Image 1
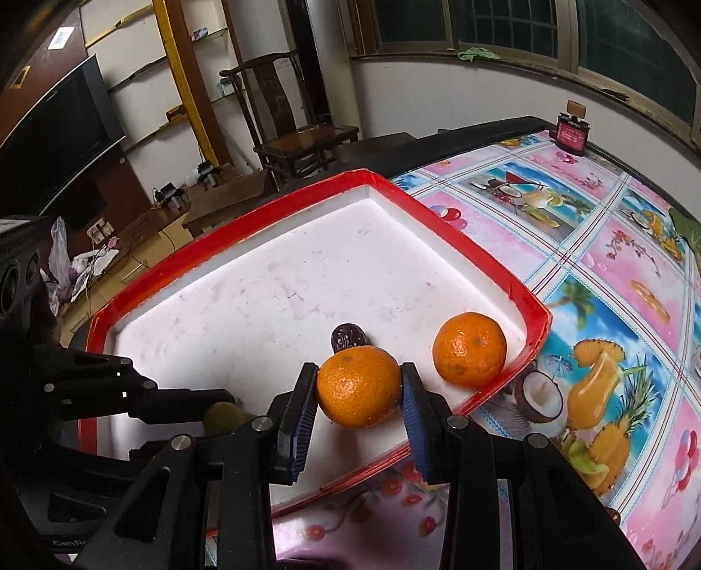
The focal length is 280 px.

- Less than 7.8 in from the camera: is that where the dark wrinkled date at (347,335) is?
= Yep
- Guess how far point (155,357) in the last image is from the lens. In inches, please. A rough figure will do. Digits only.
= 7
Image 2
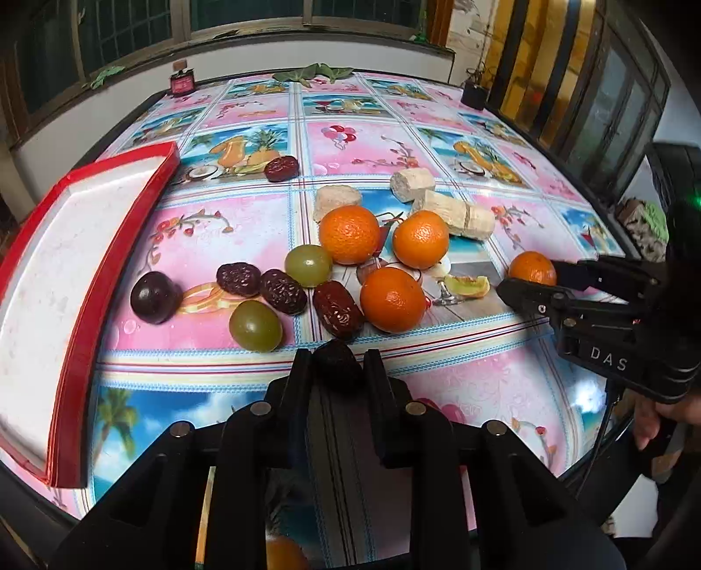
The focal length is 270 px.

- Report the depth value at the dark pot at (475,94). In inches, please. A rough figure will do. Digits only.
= 17
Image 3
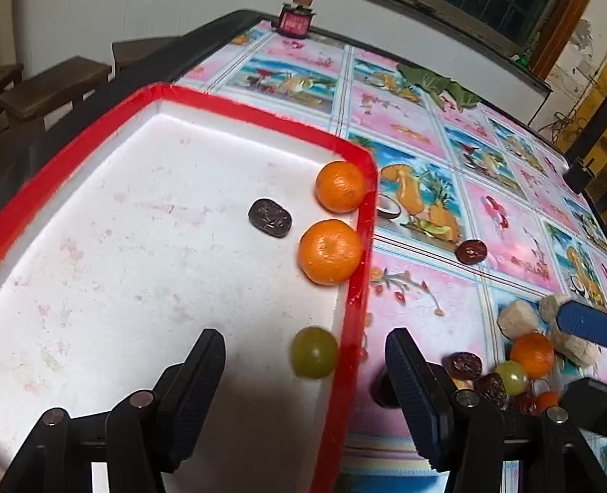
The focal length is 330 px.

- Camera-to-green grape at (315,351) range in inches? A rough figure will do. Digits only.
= 6
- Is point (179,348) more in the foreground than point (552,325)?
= Yep
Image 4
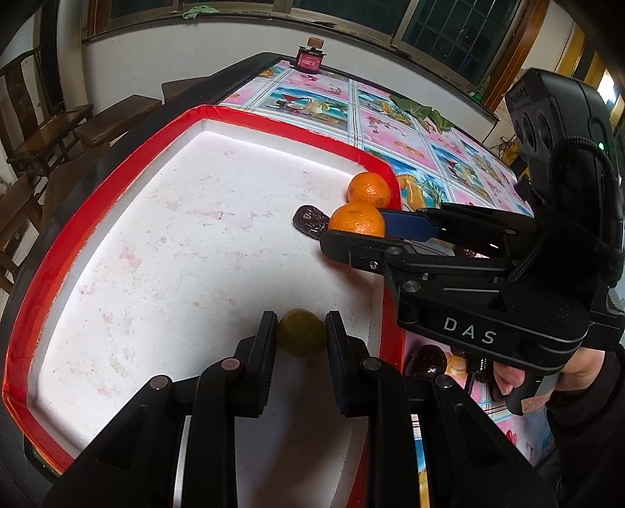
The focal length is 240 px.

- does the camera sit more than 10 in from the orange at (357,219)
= Nope
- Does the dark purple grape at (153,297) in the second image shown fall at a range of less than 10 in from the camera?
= Yep
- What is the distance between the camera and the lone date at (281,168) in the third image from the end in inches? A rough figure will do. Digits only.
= 8
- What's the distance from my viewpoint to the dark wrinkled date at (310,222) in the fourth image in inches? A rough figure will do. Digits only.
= 6
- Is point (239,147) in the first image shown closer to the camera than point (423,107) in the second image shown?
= Nope
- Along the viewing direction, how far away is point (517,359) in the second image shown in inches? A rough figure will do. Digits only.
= 5
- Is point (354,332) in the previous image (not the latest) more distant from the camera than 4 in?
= Yep
